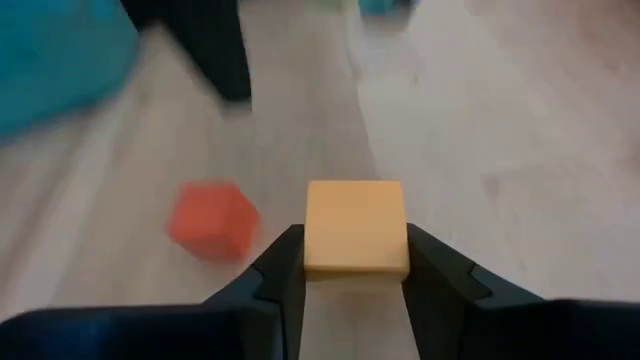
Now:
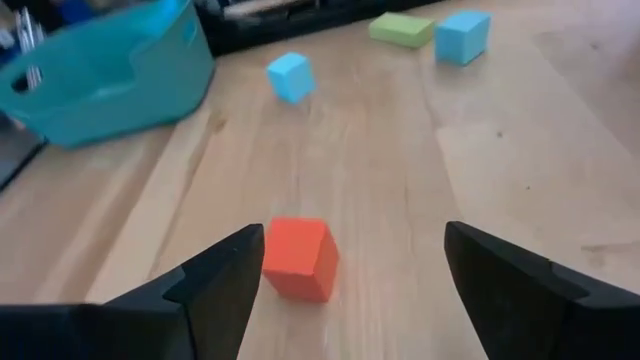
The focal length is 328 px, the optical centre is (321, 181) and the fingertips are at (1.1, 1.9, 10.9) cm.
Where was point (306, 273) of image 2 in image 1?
[217, 234]
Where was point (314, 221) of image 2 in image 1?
[224, 187]
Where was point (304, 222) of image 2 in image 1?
[215, 189]
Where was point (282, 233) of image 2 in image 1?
[193, 201]
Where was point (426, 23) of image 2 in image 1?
out of view
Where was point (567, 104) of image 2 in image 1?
[480, 44]
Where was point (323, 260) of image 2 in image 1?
[234, 221]
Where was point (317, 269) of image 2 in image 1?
[227, 229]
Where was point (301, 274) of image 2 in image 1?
[213, 235]
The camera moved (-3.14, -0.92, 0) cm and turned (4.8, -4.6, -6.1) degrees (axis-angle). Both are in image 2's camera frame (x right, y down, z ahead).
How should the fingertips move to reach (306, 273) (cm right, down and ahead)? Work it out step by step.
Same point in image 1: (217, 234)
Lens distortion: small
Without the rotation = (217, 234) rotated by (-4.8, 4.6, 6.1) degrees = (237, 251)
Shift in x = 237 - 306 = -69 px
Pixels from centre = 237 - 321 = -84 px
Depth = (focal length * move right - pixels from centre * move ahead) / shift = (328 * (-3.14) - (-84) * 0) / (-69) = (-1029.92 - 0) / (-69) = -1029.92 / (-69) = 14.9 cm
Right of the camera = (x - centre x) * depth / focal length = (306 - 321) * 14.9 / 328 = -0.7 cm
Down from the camera = (y - centre y) * depth / focal length = (273 - 181) * 14.9 / 328 = 4.2 cm
From the fingertips = (right, down, depth) - fingertips = (-0.7, 4.2, 14.9) - (1.1, 1.9, 10.9) = (-1.8, 2.3, 4.0) cm
Would closing now pinch that exact spot? no
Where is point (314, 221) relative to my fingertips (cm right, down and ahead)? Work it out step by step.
Same point in image 1: (224, 187)
Lens distortion: small
Without the rotation = (224, 187) rotated by (-4.8, 4.6, 6.1) degrees = (250, 205)
Shift in x = 250 - 314 = -64 px
Pixels from centre = 250 - 321 = -71 px
Depth = (focal length * move right - pixels from centre * move ahead) / shift = (328 * (-3.14) - (-71) * 0) / (-64) = (-1029.92 - 0) / (-64) = -1029.92 / (-64) = 16.1 cm
Right of the camera = (x - centre x) * depth / focal length = (314 - 321) * 16.1 / 328 = -0.3 cm
Down from the camera = (y - centre y) * depth / focal length = (221 - 181) * 16.1 / 328 = 2.0 cm
From the fingertips = (right, down, depth) - fingertips = (-0.3, 2.0, 16.1) - (1.1, 1.9, 10.9) = (-1.4, 0.1, 5.2) cm
Would closing now pinch that exact spot? no
